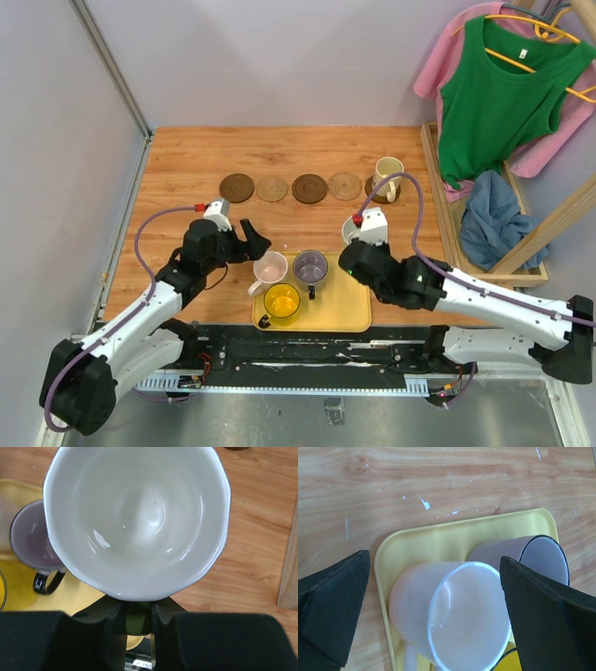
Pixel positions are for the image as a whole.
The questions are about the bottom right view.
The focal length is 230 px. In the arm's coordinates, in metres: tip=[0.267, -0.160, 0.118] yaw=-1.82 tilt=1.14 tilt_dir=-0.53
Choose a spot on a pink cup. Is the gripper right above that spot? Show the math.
Pink cup: pixel (449, 613)
Where the gripper would land: (383, 563)
Offset right in the picture ≈ 0.074 m
Offset up in the picture ≈ -0.051 m
Picture right, in the arm's axes = (cos(yaw), sin(yaw)) = (cos(-1.82), sin(-1.82)) = (-0.247, -0.969)
Picture up, in the arm's axes = (-sin(yaw), cos(yaw)) = (0.969, -0.247)
Move = offset right × picture right + offset up × picture up = 0.074 × (-0.247, -0.969) + (-0.051) × (0.969, -0.247) = (-0.068, -0.059) m
New position = tip + move = (0.267, -0.160) + (-0.068, -0.059) = (0.199, -0.219) m
Length of the move = √((-0.068)² + (-0.059)²) = 0.090 m
Lined up (within 0.02 m)? 0.090 ≥ 0.02, so no
